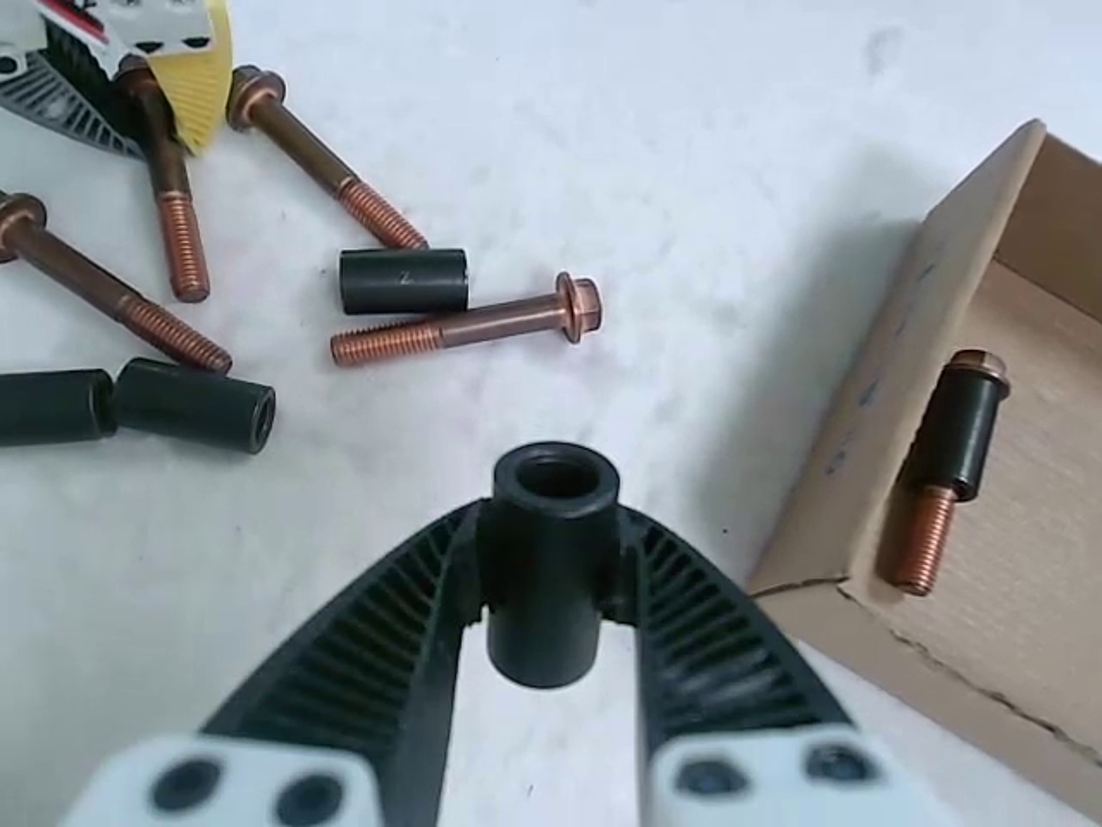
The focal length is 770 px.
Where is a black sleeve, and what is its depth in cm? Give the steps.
Location: (551, 610)
Endpoints: (551, 441), (551, 688)
Span in the image = 688 - 441 = 247 px
Real span: about 4.2 cm
Depth = focal length * real span / span in the image = 770 * 4.2 / 247 = 13.1 cm
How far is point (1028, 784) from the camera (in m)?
0.20
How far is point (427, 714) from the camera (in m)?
0.09
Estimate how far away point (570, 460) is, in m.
0.13
